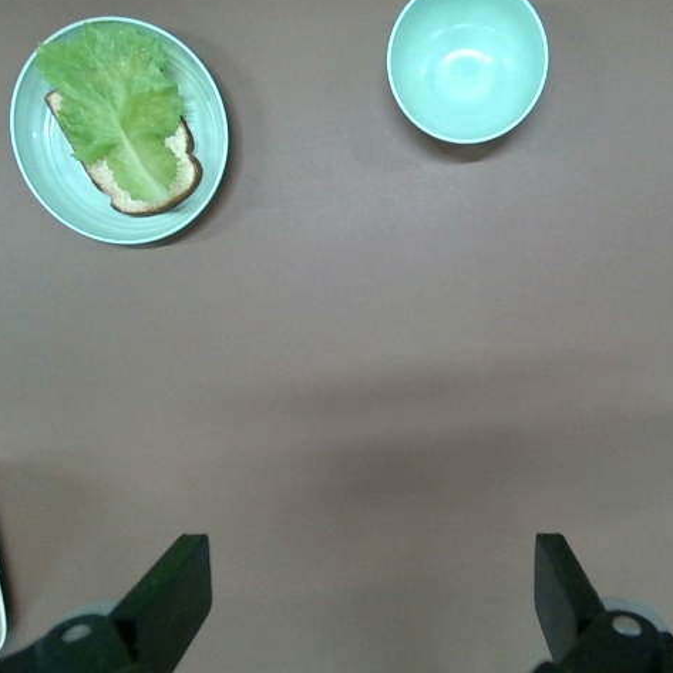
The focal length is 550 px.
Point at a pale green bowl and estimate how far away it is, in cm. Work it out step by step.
Location: (468, 53)
Opposite edges: (387, 66), (547, 66)
Size in the image = 547 - 387 = 160 px
True size: about 13.5 cm
Depth = focal length * true size / size in the image = 550 * 13.5 / 160 = 46.4 cm
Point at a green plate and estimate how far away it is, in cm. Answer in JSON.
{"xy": [54, 175], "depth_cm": 51.5}
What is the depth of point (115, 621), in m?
0.112
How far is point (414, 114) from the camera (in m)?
0.482
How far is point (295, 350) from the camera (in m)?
0.548
